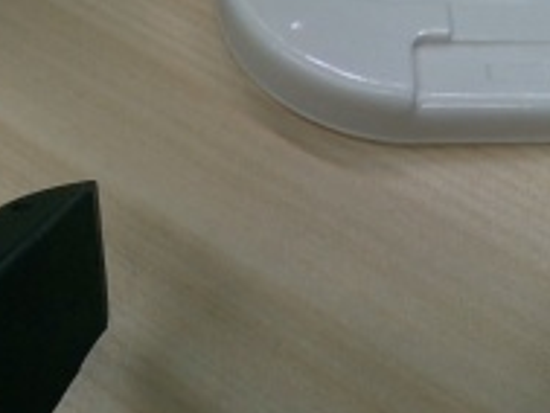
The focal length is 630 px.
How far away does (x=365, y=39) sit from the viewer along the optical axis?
113 millimetres

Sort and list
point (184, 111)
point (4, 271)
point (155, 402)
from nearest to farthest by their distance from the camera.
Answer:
1. point (4, 271)
2. point (155, 402)
3. point (184, 111)

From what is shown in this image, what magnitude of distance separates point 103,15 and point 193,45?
22mm

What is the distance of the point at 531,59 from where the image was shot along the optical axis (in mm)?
111

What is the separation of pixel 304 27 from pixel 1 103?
0.209 ft

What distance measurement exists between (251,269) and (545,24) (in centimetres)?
7.2

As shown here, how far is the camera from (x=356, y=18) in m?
0.12

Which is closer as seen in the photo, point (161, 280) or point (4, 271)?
point (4, 271)

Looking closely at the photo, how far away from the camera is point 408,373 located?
104mm

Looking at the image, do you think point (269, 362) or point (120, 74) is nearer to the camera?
point (269, 362)

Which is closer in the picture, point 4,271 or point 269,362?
point 4,271

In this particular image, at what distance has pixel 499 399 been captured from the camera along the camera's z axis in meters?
0.10

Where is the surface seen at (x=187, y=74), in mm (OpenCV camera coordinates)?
(-18, -27, 131)

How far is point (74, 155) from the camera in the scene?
0.413 ft

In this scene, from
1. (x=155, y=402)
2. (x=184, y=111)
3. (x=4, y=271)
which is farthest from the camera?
(x=184, y=111)

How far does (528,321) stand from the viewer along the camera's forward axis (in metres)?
0.10

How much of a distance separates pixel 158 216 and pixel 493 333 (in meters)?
0.06

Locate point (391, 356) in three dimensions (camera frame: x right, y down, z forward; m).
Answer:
(0.019, 0.025, 0.106)

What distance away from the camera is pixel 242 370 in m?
0.11

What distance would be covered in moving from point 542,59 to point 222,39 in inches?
2.55

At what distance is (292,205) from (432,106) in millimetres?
31

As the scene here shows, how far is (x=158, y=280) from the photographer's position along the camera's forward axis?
115mm

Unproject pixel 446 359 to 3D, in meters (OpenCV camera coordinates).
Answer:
(0.029, 0.025, 0.104)
